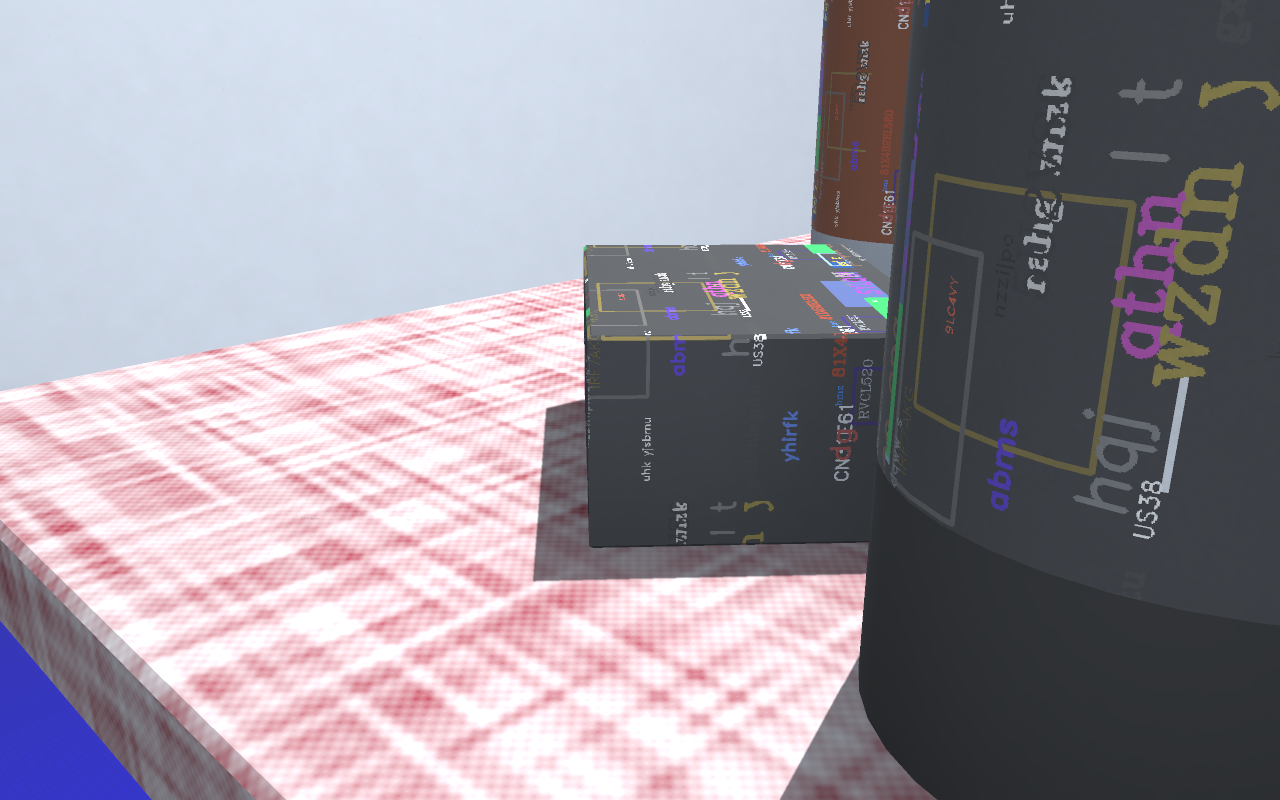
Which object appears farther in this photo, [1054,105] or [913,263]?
[913,263]

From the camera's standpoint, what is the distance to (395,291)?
97.74 inches

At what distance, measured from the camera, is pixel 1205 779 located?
4.87 inches

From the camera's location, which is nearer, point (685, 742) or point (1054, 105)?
point (1054, 105)

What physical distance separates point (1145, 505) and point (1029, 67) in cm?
5.0

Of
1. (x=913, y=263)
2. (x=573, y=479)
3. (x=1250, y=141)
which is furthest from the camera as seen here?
(x=573, y=479)

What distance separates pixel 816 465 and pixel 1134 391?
10.5cm

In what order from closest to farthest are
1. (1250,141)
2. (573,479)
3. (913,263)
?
(1250,141), (913,263), (573,479)

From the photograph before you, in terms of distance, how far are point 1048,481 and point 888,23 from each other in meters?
0.227

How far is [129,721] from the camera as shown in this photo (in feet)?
0.616

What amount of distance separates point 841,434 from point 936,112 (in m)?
0.093

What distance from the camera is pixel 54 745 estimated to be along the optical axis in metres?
1.165

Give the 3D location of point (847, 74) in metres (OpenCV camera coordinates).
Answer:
(0.064, -0.100, 0.328)

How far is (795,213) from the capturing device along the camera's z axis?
2.773 meters

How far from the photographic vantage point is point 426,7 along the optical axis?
231.9 centimetres

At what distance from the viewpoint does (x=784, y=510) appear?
0.220m

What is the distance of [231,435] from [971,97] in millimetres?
220

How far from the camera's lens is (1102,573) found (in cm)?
12.3

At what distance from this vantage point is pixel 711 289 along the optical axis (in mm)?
246

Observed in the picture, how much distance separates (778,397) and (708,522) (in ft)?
0.098

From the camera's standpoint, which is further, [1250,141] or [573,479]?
[573,479]

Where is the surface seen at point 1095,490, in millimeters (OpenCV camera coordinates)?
(51, 10, 121)

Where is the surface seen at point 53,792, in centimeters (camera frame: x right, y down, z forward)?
(-59.9, 40.1, 109.3)
